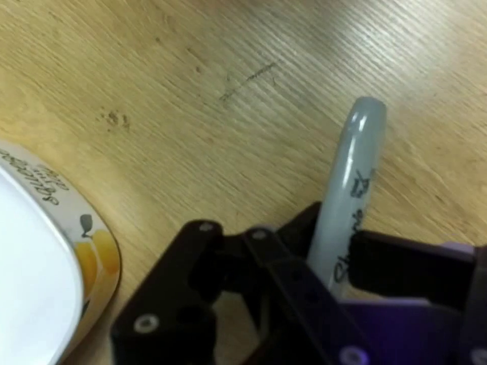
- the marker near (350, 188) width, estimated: 0.6in
